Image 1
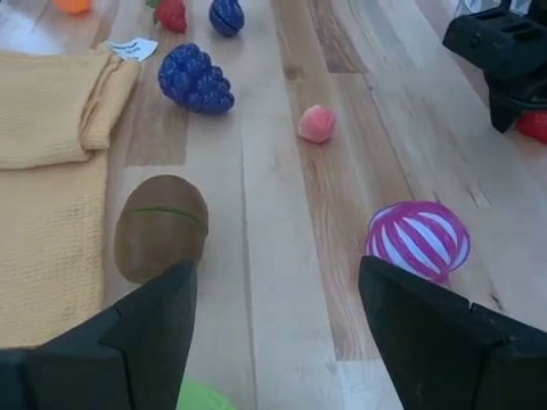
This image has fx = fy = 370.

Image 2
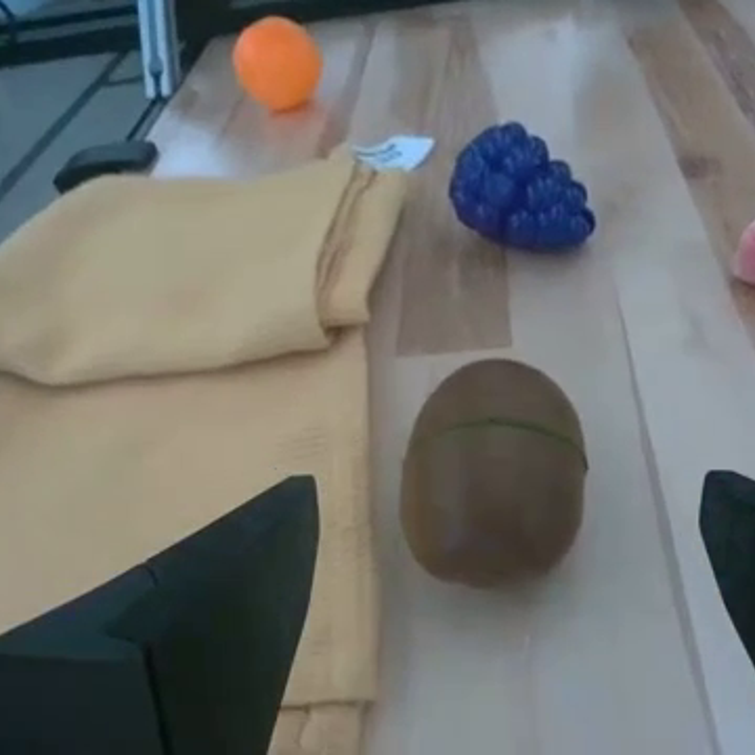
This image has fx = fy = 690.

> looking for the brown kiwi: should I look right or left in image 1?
left
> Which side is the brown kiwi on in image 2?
right
